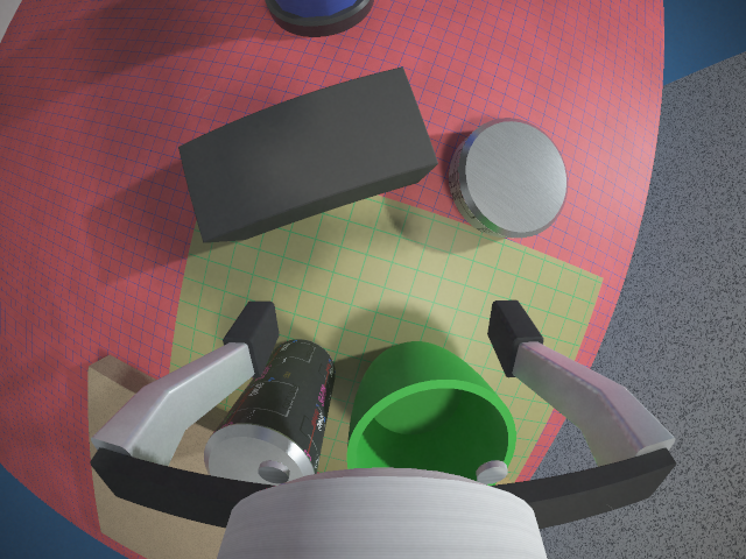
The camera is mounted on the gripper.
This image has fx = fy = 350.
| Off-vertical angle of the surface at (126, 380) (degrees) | 1 |
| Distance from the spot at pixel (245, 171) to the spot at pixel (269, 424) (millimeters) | 127 |
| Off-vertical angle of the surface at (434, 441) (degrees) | 9 |
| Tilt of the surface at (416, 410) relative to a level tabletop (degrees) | 0 |
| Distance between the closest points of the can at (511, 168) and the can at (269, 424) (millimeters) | 142 |
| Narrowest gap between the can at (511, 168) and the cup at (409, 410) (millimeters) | 86 |
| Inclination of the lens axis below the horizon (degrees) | 82 |
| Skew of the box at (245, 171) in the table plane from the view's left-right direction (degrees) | 18 |
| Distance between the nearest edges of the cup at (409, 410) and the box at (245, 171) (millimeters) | 103 |
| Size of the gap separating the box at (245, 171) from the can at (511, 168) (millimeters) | 22 |
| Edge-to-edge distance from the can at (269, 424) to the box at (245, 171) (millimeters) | 82 |
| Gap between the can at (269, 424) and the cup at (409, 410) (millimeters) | 14 |
